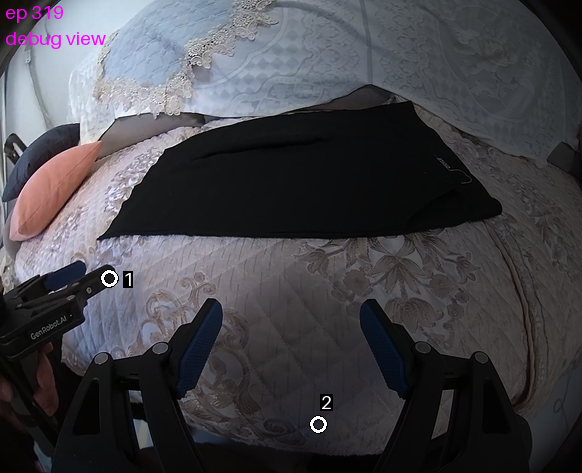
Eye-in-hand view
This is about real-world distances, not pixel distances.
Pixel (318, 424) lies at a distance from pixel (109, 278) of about 21 centimetres.
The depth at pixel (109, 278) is 15 centimetres.
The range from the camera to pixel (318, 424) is 12 centimetres.
